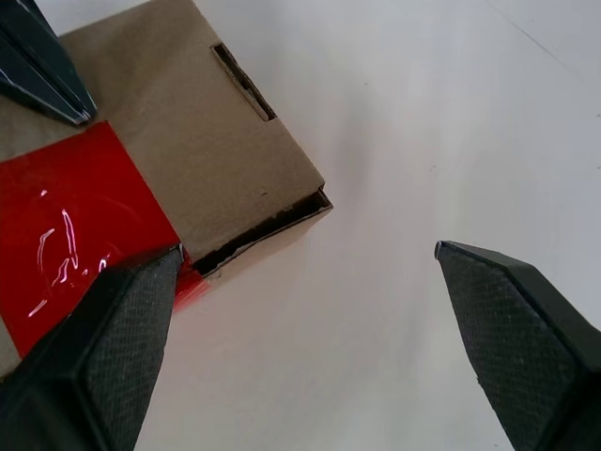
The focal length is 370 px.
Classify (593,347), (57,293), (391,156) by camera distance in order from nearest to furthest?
(593,347)
(57,293)
(391,156)

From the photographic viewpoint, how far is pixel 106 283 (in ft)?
0.232

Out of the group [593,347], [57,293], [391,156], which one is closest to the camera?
[593,347]

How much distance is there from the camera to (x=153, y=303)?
80mm

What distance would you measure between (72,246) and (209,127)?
0.055 metres

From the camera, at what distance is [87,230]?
108 millimetres

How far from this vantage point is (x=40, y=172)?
112mm

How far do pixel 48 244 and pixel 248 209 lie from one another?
58 millimetres

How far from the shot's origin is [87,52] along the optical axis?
0.405ft

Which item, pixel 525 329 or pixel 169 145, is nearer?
pixel 525 329

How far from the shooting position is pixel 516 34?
0.220 metres

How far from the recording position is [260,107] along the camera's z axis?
0.407ft

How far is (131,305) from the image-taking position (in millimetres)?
69

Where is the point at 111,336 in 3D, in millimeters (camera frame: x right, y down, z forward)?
(-30, 18, 61)

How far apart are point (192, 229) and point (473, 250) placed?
3.02 inches

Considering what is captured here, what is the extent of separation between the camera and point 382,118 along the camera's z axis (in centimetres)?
18.9

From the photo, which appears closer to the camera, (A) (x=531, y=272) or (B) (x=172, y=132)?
(A) (x=531, y=272)

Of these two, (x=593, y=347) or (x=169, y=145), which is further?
(x=169, y=145)

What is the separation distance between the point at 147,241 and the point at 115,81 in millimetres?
57

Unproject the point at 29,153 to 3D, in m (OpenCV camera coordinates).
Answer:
(-0.083, -0.022, 0.114)

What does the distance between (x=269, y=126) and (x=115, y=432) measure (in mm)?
93

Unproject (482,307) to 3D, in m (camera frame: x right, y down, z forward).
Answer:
(0.041, 0.018, 0.080)
